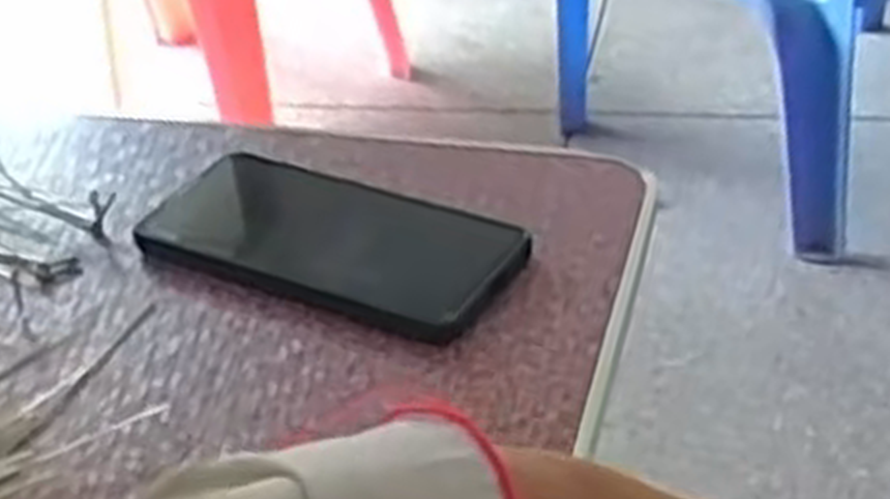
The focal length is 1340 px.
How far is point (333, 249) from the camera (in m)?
0.575
